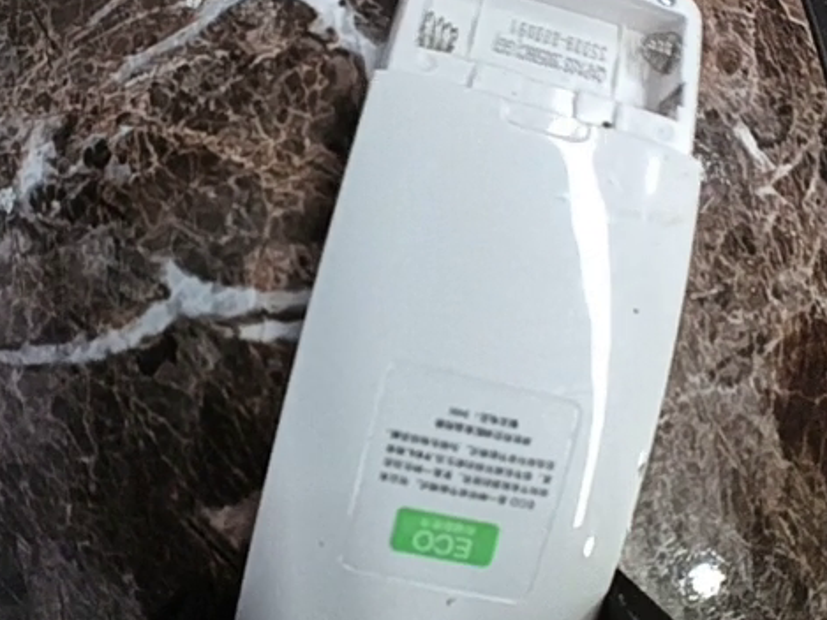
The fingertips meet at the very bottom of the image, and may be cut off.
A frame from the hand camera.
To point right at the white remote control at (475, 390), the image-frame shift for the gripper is up.
